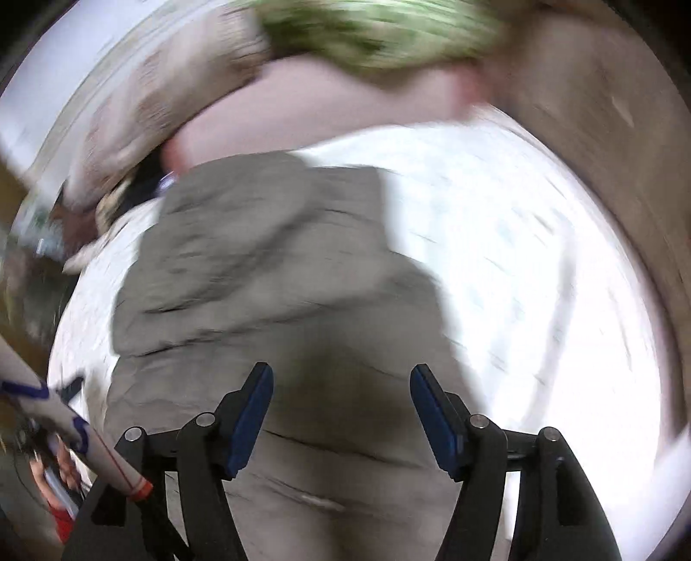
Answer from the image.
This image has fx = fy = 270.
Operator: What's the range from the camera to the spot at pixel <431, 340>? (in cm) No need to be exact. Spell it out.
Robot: twenty-one centimetres
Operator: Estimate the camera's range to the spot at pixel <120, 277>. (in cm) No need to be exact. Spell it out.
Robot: forty-eight centimetres
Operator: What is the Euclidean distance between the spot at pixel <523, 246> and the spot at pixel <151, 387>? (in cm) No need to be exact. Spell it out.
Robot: forty-nine centimetres
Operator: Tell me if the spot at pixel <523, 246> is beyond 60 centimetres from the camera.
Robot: nope
